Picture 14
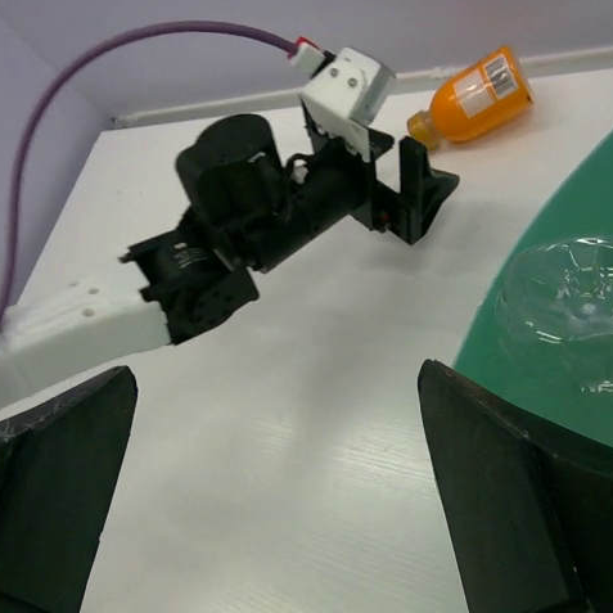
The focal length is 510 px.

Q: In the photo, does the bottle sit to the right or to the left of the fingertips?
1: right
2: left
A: 1
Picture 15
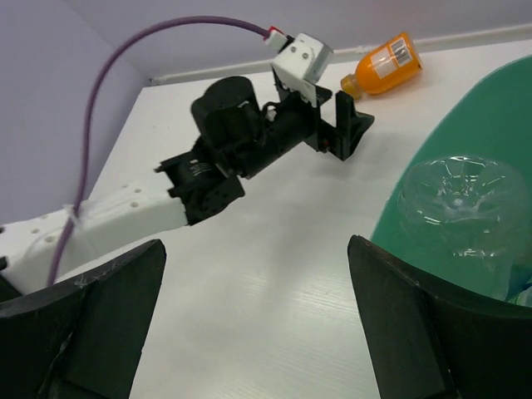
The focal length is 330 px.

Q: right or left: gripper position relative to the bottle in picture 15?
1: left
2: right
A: 1
